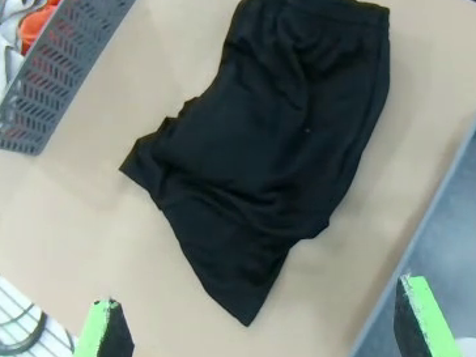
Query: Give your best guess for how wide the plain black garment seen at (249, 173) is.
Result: about 19.0 cm
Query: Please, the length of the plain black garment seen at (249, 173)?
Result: about 33.1 cm
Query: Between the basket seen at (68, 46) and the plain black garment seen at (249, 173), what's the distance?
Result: about 27.7 cm
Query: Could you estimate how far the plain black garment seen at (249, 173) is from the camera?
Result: about 49.1 cm
